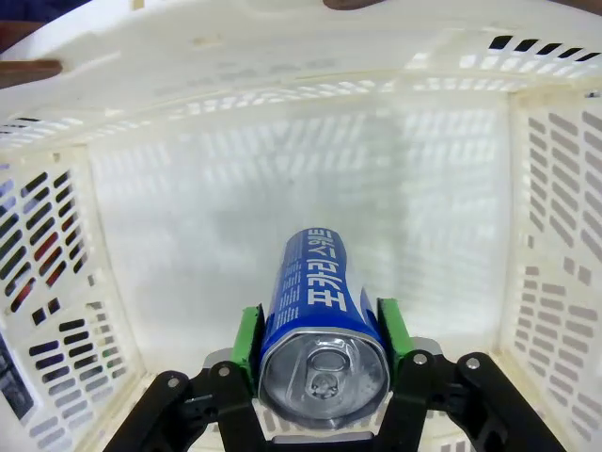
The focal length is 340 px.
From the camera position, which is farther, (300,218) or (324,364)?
(300,218)

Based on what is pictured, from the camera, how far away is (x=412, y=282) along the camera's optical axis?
265mm

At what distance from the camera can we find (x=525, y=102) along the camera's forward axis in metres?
0.20

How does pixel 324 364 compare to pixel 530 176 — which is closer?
pixel 324 364

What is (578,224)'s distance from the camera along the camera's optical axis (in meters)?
0.16

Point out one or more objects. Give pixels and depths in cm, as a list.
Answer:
- blue Pocari Sweat can [315, 293]: 13.0 cm

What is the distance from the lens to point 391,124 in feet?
0.77

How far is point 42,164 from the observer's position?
20.3 centimetres

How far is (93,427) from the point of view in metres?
0.22

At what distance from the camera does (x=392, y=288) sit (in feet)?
0.88

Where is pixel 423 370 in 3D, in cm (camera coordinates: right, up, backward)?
(3.8, -4.3, -9.6)

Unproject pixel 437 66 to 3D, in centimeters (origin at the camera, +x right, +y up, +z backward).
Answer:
(6.1, 7.3, -13.1)

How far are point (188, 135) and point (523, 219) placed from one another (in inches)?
10.72

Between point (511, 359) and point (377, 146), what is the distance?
0.719 ft

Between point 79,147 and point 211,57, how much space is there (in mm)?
225

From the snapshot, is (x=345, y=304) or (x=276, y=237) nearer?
(x=345, y=304)

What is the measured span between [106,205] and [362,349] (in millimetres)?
255

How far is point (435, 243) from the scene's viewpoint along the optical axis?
0.838 ft
